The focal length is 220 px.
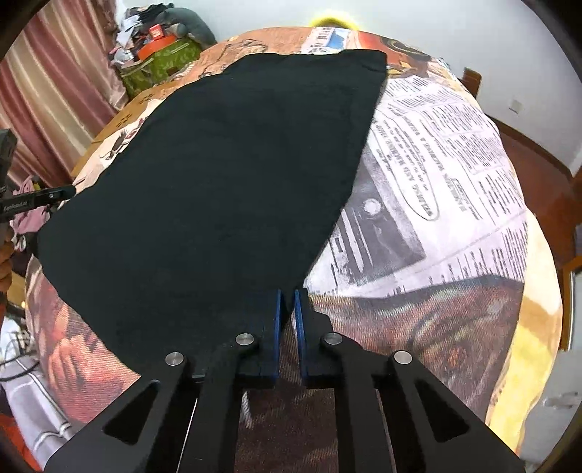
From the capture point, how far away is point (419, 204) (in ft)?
0.397

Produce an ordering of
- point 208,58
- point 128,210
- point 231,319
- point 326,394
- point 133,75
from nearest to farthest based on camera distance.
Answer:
point 326,394 < point 231,319 < point 128,210 < point 208,58 < point 133,75

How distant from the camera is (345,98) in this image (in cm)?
17.2

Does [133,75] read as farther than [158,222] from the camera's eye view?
Yes

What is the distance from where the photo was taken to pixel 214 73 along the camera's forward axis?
0.487m

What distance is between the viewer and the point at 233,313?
0.365 feet

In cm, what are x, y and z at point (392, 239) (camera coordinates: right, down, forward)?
(6.2, -0.1, 11.9)

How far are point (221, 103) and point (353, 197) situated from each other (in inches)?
7.43

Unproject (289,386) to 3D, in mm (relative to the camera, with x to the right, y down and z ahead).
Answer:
(3, 68, 90)

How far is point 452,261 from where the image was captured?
104mm

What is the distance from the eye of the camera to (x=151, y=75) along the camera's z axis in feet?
3.412

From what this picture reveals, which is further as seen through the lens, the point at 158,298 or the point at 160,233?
the point at 160,233

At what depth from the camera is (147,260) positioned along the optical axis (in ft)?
0.444

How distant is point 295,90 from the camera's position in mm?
193

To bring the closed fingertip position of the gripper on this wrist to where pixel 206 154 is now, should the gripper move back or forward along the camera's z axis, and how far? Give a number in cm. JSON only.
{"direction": "forward", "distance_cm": 4.6}

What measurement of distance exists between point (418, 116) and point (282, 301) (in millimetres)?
189

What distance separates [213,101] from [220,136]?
81 millimetres

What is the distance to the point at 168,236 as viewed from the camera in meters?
0.142

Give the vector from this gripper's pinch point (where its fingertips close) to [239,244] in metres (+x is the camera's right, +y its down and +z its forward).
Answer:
(-0.027, -0.035, 0.001)

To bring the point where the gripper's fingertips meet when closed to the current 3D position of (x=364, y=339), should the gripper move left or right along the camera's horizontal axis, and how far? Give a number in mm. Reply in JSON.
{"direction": "right", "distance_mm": 39}

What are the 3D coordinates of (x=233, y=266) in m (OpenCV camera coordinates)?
(-0.028, 0.014, 0.125)

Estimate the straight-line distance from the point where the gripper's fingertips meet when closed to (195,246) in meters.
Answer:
0.066

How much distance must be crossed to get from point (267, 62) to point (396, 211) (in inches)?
12.28

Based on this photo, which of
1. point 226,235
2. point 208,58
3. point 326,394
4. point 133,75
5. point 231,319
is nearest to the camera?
point 326,394

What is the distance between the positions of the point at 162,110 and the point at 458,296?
37.9 cm

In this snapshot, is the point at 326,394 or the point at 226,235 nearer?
the point at 326,394
